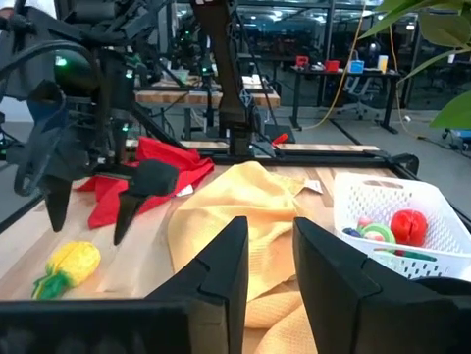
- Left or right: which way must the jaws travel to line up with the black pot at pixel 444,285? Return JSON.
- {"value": "right"}
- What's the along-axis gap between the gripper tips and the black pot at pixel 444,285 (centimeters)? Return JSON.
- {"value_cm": 12.0}
